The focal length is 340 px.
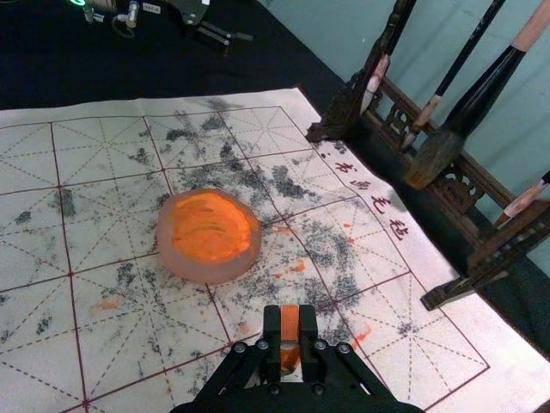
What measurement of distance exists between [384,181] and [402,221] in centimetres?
6.1

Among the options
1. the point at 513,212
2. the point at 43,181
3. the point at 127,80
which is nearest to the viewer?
the point at 513,212

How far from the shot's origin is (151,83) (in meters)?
0.471

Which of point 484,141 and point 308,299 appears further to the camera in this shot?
point 484,141

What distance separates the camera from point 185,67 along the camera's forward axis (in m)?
0.520

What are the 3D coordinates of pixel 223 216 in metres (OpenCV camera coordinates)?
(-0.047, 0.009, 0.322)

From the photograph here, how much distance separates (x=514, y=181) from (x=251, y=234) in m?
0.316

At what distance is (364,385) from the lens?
0.116m

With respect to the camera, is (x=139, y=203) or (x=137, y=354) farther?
(x=139, y=203)

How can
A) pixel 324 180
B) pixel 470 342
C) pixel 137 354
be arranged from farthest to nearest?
pixel 324 180 → pixel 470 342 → pixel 137 354

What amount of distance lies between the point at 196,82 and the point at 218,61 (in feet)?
0.273

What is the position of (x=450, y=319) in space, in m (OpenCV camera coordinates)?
(0.164, 0.104, 0.310)

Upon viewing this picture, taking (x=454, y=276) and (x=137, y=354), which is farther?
(x=454, y=276)

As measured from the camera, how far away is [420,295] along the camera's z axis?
32.3 cm

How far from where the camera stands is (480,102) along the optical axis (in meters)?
0.267

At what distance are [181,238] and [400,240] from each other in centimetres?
22.5

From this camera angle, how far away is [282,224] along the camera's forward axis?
0.347m

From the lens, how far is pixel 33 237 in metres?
0.281

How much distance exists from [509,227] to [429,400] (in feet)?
0.497

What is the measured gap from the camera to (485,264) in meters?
0.281

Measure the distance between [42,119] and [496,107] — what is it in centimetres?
52.3

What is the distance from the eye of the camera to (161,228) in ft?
0.979

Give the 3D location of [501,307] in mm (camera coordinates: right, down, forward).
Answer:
(225, 99, 330)
